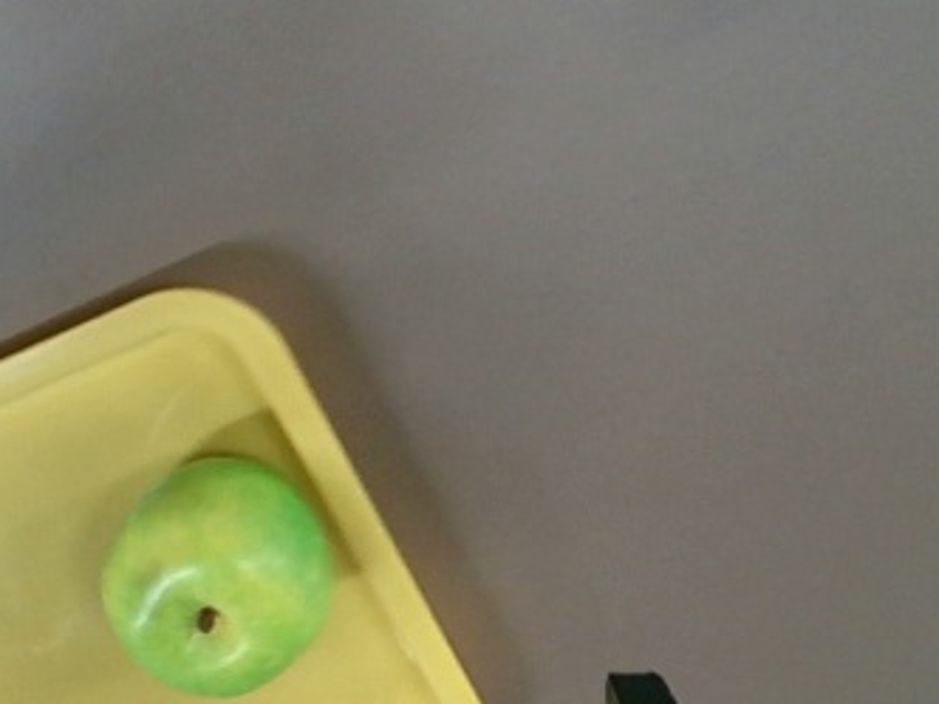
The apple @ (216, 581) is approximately 82 mm in width.
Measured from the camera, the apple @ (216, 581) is 370 mm away.
